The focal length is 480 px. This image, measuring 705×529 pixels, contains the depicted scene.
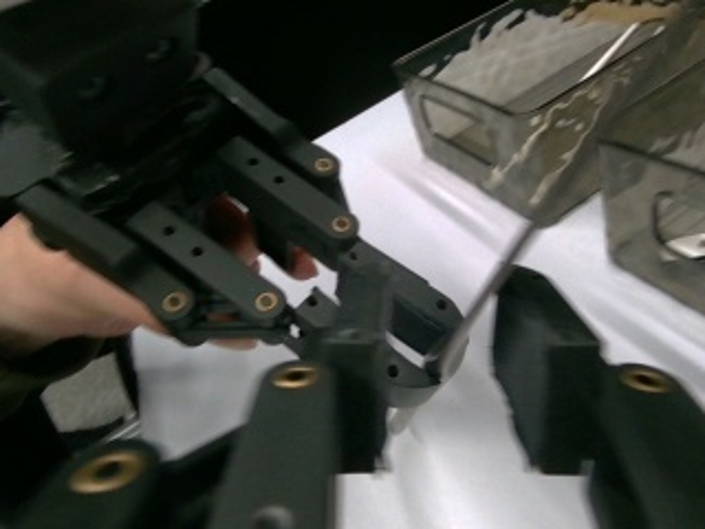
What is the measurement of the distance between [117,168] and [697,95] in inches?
9.68

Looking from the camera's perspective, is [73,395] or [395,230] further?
[73,395]

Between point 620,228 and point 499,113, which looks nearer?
point 620,228

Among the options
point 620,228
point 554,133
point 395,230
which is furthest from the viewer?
point 395,230

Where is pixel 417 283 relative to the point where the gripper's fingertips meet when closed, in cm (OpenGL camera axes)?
(0.0, 0.1, -2.1)

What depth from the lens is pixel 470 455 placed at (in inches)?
7.85

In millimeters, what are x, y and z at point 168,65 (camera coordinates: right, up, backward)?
(-53, 58, -143)

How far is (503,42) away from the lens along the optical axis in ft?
1.234

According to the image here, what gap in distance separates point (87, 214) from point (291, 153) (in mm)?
59

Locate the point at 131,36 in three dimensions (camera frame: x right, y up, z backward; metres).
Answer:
(-0.055, 0.057, -0.124)

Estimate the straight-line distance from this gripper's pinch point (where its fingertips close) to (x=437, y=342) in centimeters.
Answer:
2.5

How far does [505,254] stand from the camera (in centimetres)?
27.5

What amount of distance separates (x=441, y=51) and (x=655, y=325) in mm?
255

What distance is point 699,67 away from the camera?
8.04 inches

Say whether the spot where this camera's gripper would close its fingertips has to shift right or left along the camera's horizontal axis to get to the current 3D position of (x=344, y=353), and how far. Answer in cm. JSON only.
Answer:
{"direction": "left", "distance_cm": 2.0}

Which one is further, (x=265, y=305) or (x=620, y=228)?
(x=620, y=228)

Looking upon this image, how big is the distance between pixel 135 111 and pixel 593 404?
0.141 metres

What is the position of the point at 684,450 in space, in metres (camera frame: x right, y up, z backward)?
(0.038, -0.022, -0.052)

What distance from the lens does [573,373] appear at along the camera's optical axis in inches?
2.70

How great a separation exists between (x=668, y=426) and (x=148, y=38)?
0.142 m

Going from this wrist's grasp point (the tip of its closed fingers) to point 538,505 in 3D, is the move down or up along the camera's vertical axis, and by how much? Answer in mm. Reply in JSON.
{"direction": "down", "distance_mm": 84}

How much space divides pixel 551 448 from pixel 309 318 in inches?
2.71

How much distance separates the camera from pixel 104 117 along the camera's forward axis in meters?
0.136

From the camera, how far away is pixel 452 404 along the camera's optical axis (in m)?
0.220

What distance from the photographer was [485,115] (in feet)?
0.858

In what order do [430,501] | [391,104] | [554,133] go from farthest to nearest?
[391,104], [554,133], [430,501]

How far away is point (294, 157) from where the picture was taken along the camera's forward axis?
151 millimetres
